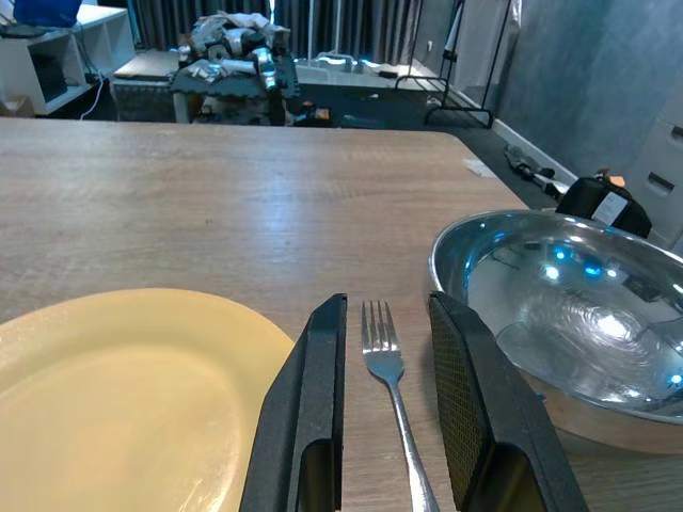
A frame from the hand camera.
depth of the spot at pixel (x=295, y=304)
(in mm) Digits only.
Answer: 295
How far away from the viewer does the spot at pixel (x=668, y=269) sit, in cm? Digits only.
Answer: 25.4
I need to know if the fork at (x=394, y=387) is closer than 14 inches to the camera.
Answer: yes
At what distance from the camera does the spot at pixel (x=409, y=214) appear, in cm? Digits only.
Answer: 42.5
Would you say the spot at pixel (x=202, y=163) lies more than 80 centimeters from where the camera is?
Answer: no
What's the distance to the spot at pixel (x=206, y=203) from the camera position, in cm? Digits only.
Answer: 41.1
